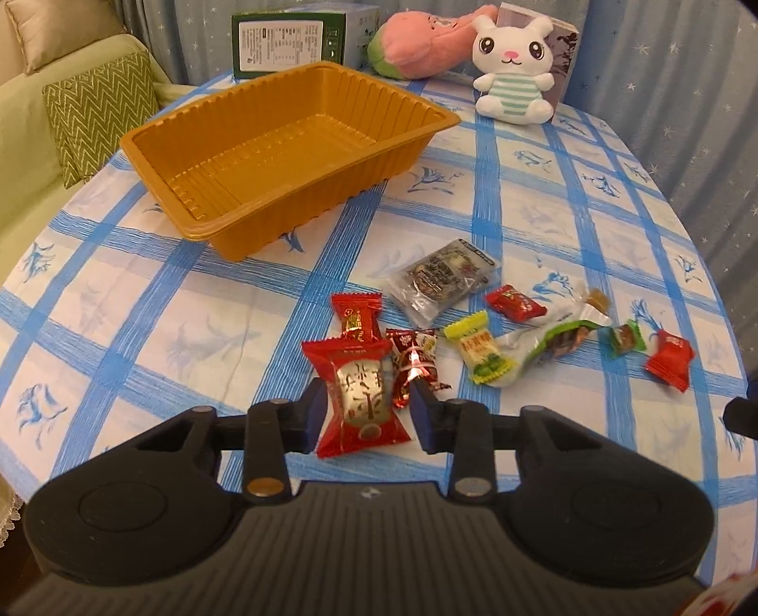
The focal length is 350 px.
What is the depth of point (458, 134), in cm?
41.2
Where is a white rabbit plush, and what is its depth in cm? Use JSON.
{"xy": [514, 58], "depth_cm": 38.7}
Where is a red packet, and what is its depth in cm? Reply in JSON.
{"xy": [354, 368], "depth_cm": 18.0}
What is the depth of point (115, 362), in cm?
19.6
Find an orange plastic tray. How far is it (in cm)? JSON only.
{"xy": [243, 165], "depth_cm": 33.4}
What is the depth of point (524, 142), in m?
0.424
